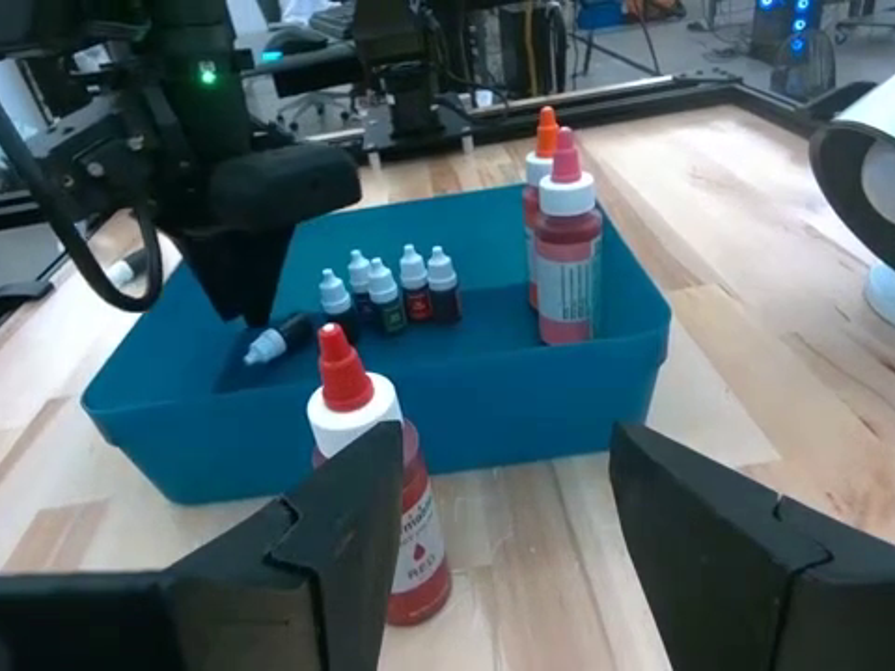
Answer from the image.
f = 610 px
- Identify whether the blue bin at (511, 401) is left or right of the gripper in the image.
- Right.
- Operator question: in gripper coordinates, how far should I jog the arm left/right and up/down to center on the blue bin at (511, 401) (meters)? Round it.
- 0.02 meters to the right, 0.06 meters down.
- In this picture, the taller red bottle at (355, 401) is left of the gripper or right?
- Left.
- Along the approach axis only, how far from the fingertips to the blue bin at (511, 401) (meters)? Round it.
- 0.13 meters.
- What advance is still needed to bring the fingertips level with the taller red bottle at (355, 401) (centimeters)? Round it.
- 6 centimeters.
